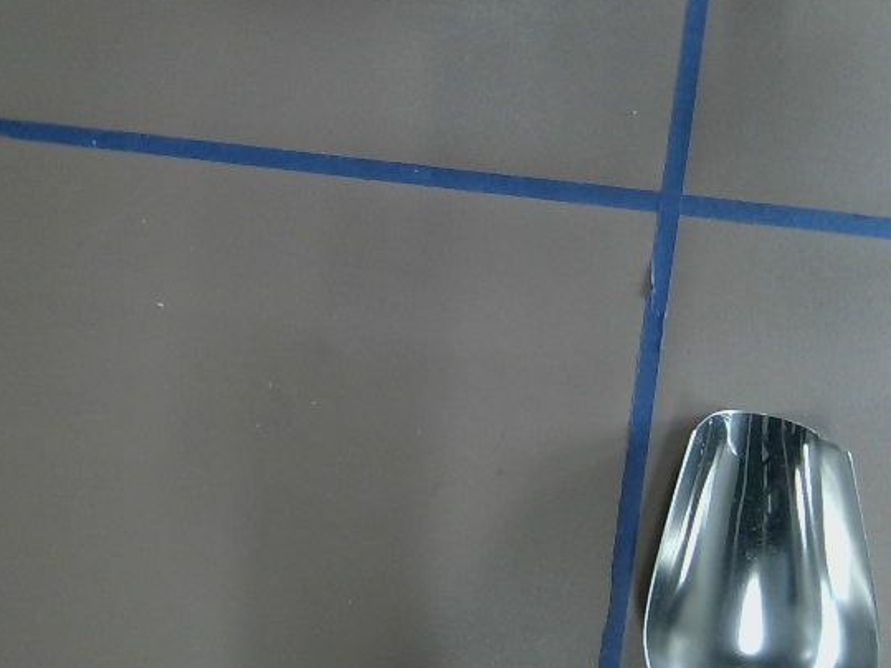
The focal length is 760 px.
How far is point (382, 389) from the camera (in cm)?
37.1
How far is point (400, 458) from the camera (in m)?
0.370
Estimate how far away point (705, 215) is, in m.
0.362
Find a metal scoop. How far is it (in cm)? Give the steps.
Location: (762, 596)
Endpoints: (648, 589), (873, 589)
Apparent span = 873 - 648 = 225 px
Actual span ~ 9.6 cm
Depth = focal length * actual span / apparent span = 760 * 9.6 / 225 = 32.4 cm
